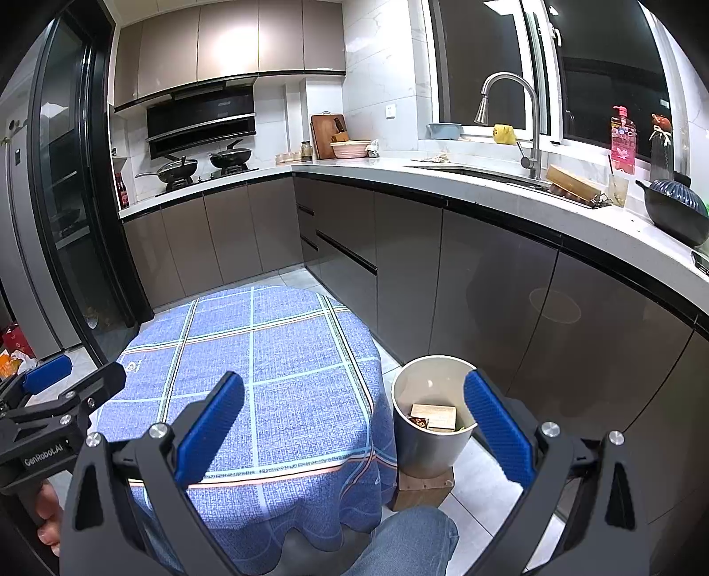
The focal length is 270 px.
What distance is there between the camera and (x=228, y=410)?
91 mm

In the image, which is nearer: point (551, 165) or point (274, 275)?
point (551, 165)

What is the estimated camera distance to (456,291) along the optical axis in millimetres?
714

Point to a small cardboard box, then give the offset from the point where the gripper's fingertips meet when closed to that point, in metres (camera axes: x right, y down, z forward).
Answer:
(434,417), offset (0.164, 0.233, 0.416)

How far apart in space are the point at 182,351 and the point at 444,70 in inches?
67.56

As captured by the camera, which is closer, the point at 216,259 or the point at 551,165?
the point at 551,165

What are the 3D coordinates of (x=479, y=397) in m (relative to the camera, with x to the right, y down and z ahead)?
(0.047, 0.040, 0.094)

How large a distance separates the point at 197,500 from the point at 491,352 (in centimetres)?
69.4

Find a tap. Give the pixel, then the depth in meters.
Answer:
(535, 122), 0.692 meters

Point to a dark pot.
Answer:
(674, 208)

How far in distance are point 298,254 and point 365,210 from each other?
1.080m

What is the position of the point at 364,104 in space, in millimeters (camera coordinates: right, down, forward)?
(35, -1357, 1612)

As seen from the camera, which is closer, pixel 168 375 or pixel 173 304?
pixel 168 375

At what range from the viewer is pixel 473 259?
0.622m

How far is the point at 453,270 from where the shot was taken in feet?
2.291

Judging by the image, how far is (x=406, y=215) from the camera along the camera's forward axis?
80.6 centimetres

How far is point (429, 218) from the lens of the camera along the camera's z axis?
720mm

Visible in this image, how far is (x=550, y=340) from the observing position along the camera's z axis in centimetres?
47.1

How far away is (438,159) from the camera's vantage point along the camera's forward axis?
1.163 metres

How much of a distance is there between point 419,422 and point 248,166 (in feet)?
7.262
